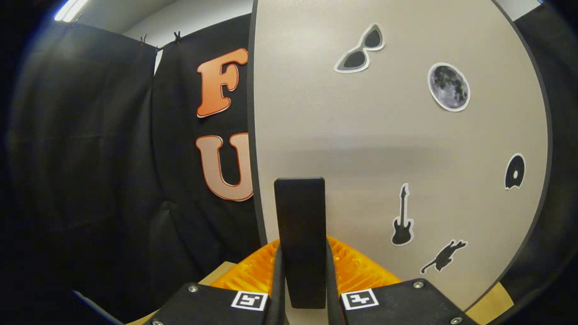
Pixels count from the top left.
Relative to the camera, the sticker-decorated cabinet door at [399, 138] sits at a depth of 15 cm.
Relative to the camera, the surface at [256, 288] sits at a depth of 9 cm.
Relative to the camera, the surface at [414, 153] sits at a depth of 15 cm.
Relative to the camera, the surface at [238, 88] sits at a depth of 74 cm.
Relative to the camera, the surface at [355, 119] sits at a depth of 16 cm.
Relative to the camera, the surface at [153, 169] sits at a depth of 84 cm.
